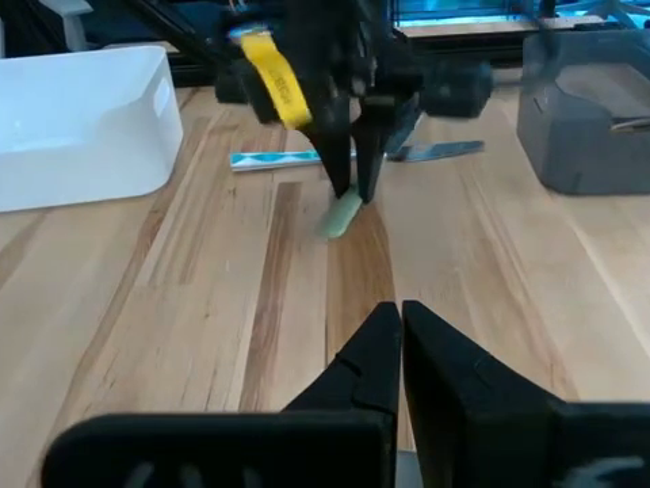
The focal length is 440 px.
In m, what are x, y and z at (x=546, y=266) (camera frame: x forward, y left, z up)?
(0.282, -0.148, -0.015)

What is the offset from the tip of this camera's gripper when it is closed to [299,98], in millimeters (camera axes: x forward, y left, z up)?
(105, 31, 89)

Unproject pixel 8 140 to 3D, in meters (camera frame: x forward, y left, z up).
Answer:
(0.435, 0.297, 0.098)

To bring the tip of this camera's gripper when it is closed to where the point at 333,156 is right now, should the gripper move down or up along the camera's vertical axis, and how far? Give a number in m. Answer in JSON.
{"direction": "up", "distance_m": 0.080}

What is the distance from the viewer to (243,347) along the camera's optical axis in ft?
0.857

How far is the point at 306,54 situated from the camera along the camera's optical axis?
0.722 feet

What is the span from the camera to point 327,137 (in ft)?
0.974

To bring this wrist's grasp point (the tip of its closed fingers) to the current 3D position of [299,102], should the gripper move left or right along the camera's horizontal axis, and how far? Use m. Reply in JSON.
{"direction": "left", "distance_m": 0.031}

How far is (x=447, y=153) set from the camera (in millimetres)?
391

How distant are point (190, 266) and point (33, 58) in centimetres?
26.2

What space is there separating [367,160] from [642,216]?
20.9cm

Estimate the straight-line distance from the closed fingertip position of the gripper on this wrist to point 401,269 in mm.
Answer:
189

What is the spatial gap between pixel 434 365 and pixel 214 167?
0.372 meters

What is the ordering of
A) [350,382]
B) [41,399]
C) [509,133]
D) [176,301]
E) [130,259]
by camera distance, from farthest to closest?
[509,133]
[130,259]
[176,301]
[41,399]
[350,382]

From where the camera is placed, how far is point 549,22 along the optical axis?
2.039ft

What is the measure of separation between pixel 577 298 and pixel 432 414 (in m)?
0.232

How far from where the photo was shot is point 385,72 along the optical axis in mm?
260

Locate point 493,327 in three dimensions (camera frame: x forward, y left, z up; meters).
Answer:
(0.252, -0.100, -0.049)

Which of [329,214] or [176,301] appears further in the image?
[329,214]

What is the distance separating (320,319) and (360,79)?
14.4 cm

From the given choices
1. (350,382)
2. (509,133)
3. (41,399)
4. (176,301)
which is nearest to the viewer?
(350,382)

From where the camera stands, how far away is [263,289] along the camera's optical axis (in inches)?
11.55

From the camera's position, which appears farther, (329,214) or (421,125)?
(421,125)

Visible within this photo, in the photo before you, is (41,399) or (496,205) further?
(496,205)

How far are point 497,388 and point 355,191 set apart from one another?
0.272 meters

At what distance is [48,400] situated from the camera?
24.9 centimetres

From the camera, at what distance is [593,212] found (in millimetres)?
314
